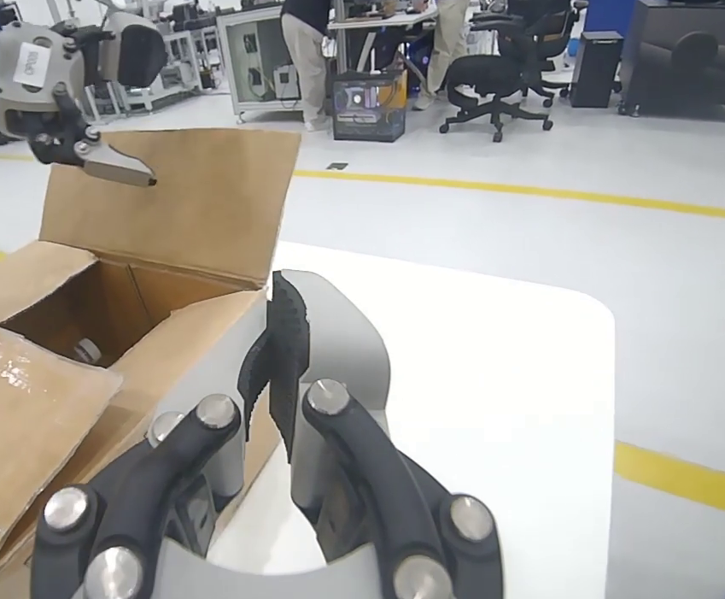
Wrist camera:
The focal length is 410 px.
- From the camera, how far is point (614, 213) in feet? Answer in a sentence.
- That's 6.6 feet.
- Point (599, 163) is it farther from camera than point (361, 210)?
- Yes.
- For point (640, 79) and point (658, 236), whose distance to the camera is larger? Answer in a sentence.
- Point (640, 79) is the farther one.
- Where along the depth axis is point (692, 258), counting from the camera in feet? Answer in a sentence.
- It's 5.7 feet away.
